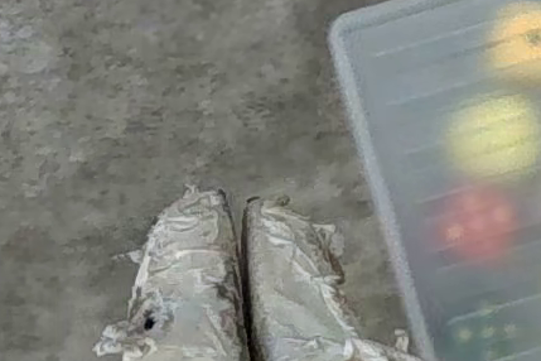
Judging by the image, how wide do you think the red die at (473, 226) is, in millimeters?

52 millimeters

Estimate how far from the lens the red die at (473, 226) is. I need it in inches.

21.4 inches

